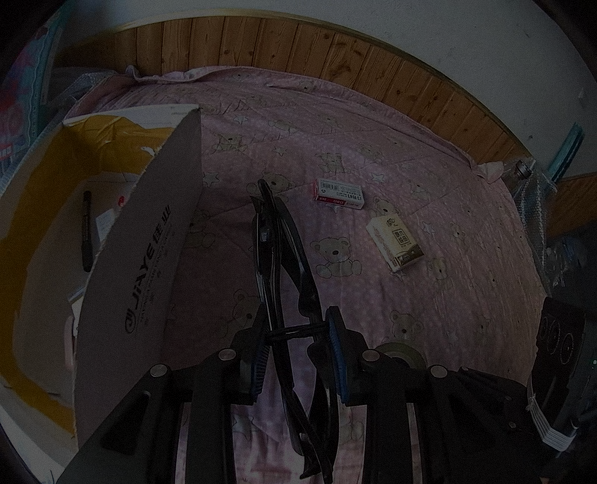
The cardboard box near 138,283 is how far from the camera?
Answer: 127 millimeters.
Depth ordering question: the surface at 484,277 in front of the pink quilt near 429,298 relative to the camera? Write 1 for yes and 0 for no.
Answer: 0
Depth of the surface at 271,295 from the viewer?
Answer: 120 millimeters.
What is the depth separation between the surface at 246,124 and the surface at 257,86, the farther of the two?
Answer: 92 millimeters.
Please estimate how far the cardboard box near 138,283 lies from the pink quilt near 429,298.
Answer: 326 millimeters.
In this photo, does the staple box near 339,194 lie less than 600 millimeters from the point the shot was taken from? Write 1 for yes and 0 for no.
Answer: 1
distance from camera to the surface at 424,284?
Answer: 284 millimeters.
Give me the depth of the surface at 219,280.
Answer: 222 millimeters.
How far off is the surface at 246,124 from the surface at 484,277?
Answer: 540 millimeters.
